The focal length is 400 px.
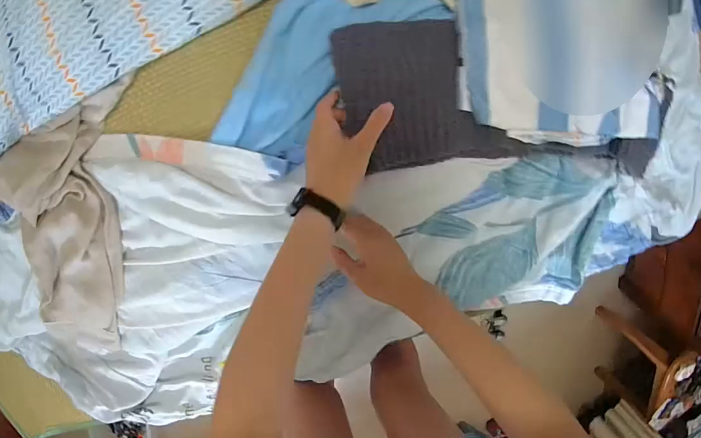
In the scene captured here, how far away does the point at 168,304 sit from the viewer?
1.565ft

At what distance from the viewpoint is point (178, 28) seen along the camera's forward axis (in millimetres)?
387

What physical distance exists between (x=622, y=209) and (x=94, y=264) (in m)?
0.81

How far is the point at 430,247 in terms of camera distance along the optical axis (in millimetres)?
539

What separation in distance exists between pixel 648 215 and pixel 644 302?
0.78 meters

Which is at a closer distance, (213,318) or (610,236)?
(213,318)

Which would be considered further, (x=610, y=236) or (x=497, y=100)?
(x=610, y=236)

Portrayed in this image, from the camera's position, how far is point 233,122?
1.465 feet

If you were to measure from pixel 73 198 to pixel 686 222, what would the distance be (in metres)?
1.03

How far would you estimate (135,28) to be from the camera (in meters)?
0.36

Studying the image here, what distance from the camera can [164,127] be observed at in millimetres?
455

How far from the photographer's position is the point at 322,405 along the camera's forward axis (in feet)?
1.90

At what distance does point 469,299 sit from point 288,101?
0.37 meters

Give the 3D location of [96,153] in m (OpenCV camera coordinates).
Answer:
(-0.317, -0.087, 0.419)

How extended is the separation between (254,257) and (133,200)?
174 millimetres

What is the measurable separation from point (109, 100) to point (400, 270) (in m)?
0.41

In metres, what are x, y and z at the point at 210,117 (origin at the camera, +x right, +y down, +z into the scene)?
(-0.173, -0.127, 0.462)

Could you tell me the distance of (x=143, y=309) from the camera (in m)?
0.48

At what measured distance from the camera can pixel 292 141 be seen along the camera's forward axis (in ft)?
1.52

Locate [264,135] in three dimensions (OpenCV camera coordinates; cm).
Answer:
(-10.0, -9.8, 44.7)
